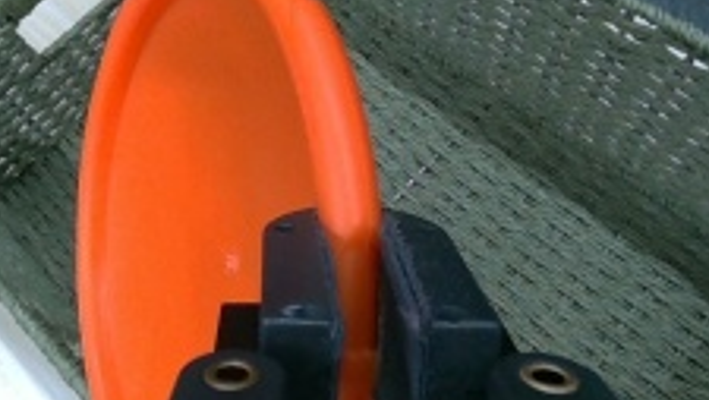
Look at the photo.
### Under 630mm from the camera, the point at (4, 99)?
yes

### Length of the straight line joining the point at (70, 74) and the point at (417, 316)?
369mm

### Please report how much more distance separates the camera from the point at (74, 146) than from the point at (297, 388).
343mm

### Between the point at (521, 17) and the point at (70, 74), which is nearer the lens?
the point at (521, 17)

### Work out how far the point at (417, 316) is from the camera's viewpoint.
77mm

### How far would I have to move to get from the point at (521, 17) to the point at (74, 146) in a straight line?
274mm

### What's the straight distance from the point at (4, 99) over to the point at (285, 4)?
307mm

